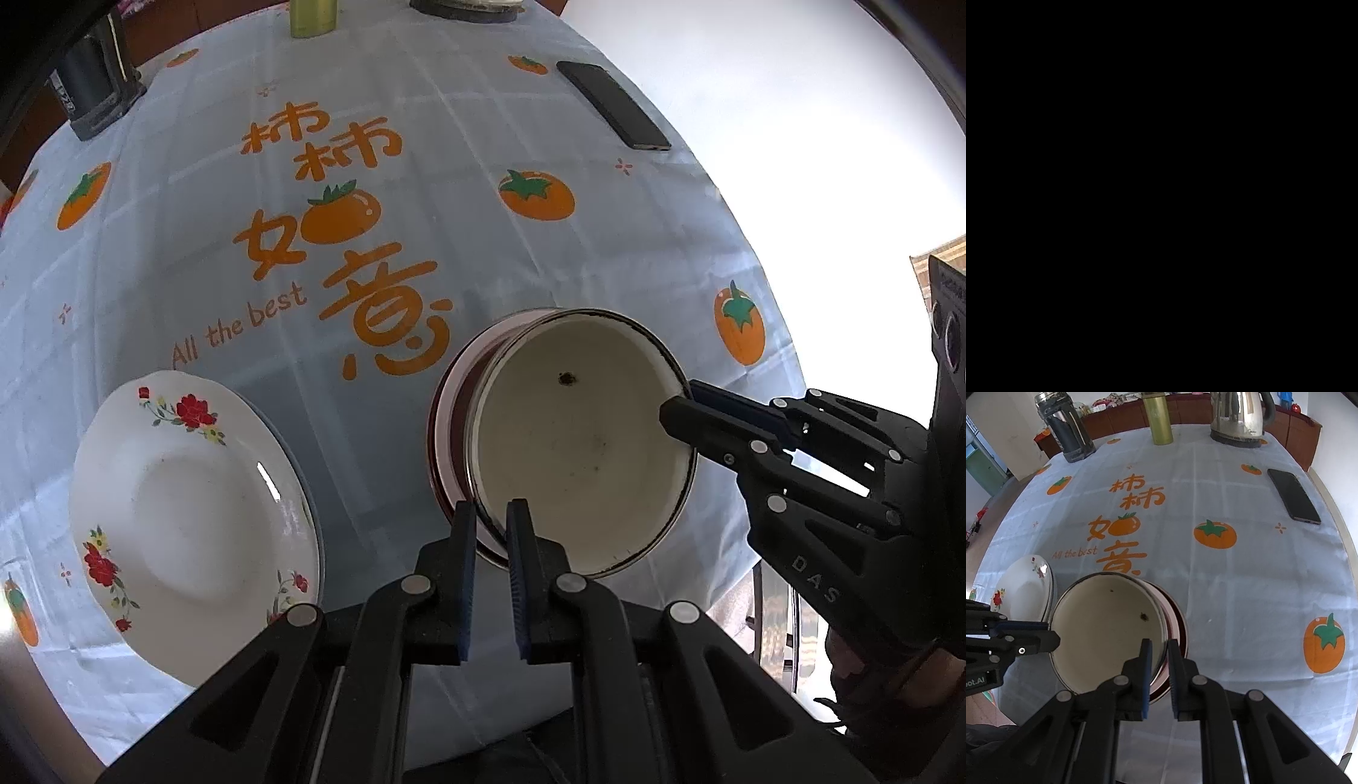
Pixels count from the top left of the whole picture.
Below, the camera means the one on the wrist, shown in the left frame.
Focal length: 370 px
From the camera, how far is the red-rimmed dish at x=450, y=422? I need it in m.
About 0.147m
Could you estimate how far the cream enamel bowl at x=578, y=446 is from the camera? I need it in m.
About 0.177m
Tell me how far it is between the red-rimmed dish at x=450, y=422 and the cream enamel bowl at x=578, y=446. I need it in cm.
About 6.8cm
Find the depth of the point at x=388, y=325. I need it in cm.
About 21.3cm
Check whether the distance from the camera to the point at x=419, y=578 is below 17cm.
Yes
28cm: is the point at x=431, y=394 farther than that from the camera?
No
